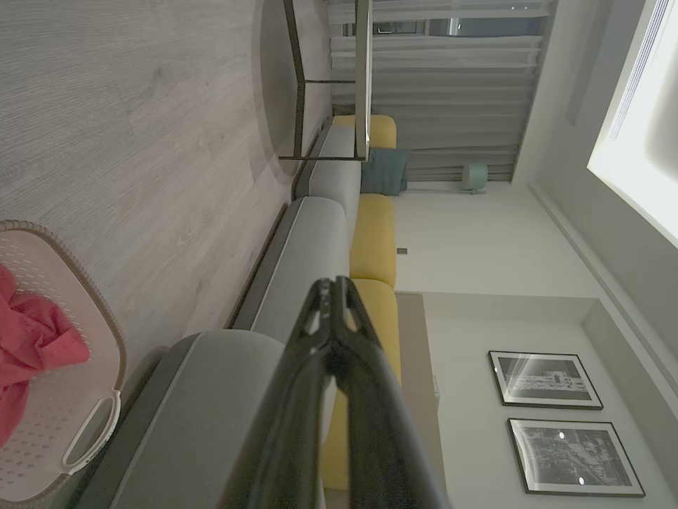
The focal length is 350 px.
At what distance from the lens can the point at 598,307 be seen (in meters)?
2.568

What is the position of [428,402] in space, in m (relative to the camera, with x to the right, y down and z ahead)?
(0.490, 0.816, 1.910)

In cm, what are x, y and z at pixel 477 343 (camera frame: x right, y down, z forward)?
(105.0, 67.0, 261.4)

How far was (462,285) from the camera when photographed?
107.94 inches

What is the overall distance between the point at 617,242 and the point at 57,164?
3.741 meters

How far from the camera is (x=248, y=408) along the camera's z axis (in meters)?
0.654

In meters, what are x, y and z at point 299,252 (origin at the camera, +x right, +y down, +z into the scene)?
(-0.176, -0.011, 1.498)

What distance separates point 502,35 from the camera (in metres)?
3.529

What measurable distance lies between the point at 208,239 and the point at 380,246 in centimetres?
165.0

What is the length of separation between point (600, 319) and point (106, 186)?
3126mm

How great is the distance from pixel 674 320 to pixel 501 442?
1571mm

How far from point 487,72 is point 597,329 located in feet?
9.441

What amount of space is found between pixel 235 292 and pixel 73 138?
2.574 feet

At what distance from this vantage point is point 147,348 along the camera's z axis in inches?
30.98

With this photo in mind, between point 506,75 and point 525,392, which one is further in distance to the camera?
point 506,75

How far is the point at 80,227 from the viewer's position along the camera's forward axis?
0.590 m

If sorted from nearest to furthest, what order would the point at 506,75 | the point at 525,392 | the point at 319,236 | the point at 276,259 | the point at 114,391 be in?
the point at 114,391 → the point at 276,259 → the point at 319,236 → the point at 525,392 → the point at 506,75

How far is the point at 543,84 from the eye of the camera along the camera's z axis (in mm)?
3633

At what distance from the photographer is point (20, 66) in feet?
1.525

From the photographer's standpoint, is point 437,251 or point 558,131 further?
point 558,131

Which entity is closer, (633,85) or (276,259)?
(276,259)

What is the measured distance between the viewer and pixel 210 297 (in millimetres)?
1072

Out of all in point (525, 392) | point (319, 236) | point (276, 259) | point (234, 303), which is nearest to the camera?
point (234, 303)
